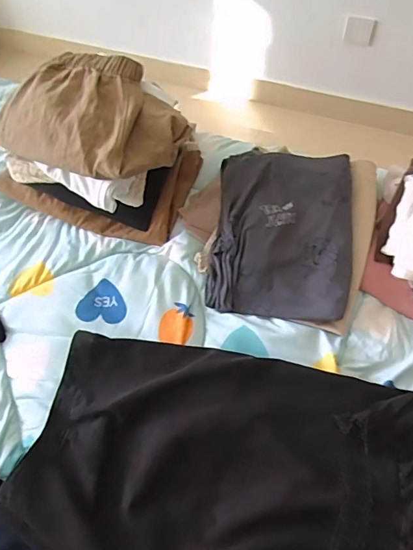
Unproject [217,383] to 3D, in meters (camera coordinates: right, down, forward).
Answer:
(0.016, 0.166, 0.668)

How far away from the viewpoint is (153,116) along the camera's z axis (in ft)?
2.509

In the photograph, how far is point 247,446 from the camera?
0.638 metres

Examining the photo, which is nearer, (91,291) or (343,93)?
(91,291)

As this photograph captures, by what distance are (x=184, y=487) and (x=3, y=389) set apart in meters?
0.345

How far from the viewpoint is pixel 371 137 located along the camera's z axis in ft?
5.440

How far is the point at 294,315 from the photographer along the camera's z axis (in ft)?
2.417

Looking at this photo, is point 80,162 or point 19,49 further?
point 19,49

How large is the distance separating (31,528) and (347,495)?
427 millimetres

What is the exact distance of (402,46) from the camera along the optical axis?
1.342 metres

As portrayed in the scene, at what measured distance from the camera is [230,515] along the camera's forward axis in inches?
23.80

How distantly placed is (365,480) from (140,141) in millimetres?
626

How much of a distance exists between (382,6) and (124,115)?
0.934 metres

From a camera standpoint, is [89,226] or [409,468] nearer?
[409,468]

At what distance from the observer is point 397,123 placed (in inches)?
62.62

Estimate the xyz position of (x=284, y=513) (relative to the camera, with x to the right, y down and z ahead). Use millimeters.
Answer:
(107, 326, 595)

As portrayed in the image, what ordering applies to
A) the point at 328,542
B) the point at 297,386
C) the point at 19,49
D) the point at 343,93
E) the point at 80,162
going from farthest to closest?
the point at 19,49 → the point at 343,93 → the point at 80,162 → the point at 297,386 → the point at 328,542

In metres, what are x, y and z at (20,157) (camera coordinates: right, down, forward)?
(-0.341, -0.216, 0.806)

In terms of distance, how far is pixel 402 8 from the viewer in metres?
1.217

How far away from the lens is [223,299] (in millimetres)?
764

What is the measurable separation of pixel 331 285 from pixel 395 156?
1175 millimetres

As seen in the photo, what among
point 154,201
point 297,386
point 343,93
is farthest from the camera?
point 343,93

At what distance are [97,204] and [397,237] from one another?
51.6cm
